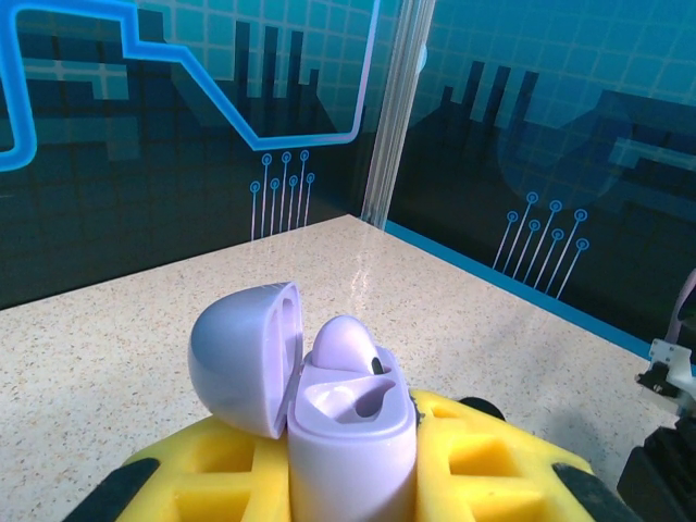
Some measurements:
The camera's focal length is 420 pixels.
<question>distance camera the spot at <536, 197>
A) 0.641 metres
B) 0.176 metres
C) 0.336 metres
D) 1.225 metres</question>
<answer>A) 0.641 metres</answer>
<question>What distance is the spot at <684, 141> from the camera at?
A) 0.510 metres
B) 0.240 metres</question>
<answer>A) 0.510 metres</answer>
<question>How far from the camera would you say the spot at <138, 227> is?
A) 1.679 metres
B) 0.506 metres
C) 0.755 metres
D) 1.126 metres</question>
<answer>B) 0.506 metres</answer>
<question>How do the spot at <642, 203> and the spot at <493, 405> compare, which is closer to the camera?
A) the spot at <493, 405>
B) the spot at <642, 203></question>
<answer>A) the spot at <493, 405></answer>
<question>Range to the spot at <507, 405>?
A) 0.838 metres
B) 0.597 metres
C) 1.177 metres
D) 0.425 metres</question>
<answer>D) 0.425 metres</answer>
